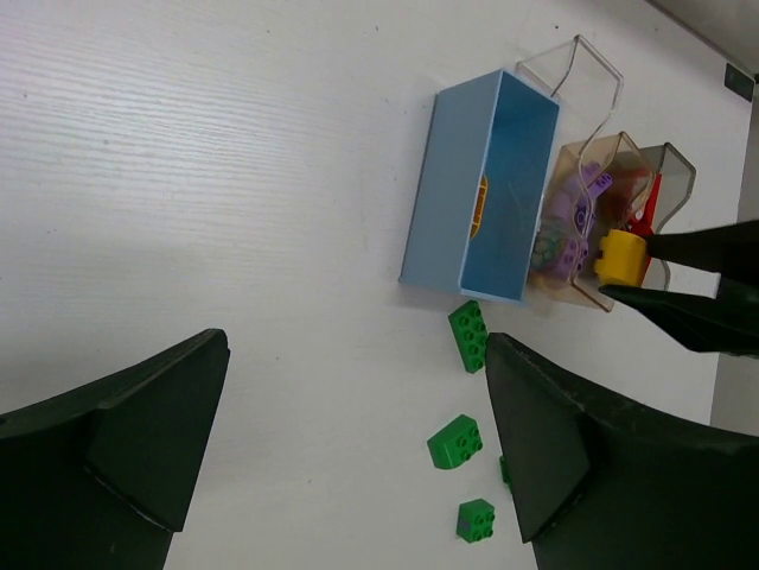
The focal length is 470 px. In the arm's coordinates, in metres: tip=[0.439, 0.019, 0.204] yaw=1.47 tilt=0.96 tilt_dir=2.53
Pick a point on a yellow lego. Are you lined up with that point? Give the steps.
Yellow lego: at (623, 264)
Going straight down, the gripper lands at: (200, 293)
Offset right in the image ≈ 0.224 m
Offset up in the image ≈ 0.020 m
Image right, in the arm's axes = (cos(yaw), sin(yaw)) = (cos(1.47), sin(1.47)) = (0.101, 0.995)
Image up, in the arm's axes = (-sin(yaw), cos(yaw)) = (-0.995, 0.101)
Move = offset right × image right + offset up × image up = 0.224 × (0.101, 0.995) + 0.020 × (-0.995, 0.101) = (0.003, 0.225) m
Target = tip + move = (0.439, 0.019) + (0.003, 0.225) = (0.442, 0.244) m
Distance to move = √(0.003² + 0.225²) = 0.225 m
Lined up (within 0.02 m)? 0.225 ≥ 0.02, so no
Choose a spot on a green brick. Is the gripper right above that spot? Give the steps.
Green brick: at (457, 442)
Going straight down, the gripper lands at: (200, 293)
Offset right in the image ≈ 0.220 m
Offset up in the image ≈ -0.149 m
Image right, in the arm's axes = (cos(yaw), sin(yaw)) = (cos(1.47), sin(1.47)) = (0.101, 0.995)
Image up, in the arm's axes = (-sin(yaw), cos(yaw)) = (-0.995, 0.101)
Move = offset right × image right + offset up × image up = 0.220 × (0.101, 0.995) + (-0.149) × (-0.995, 0.101) = (0.170, 0.204) m
Target = tip + move = (0.439, 0.019) + (0.170, 0.204) = (0.609, 0.223) m
Distance to move = √(0.170² + 0.204²) = 0.266 m
Lined up (within 0.02 m)? 0.266 ≥ 0.02, so no
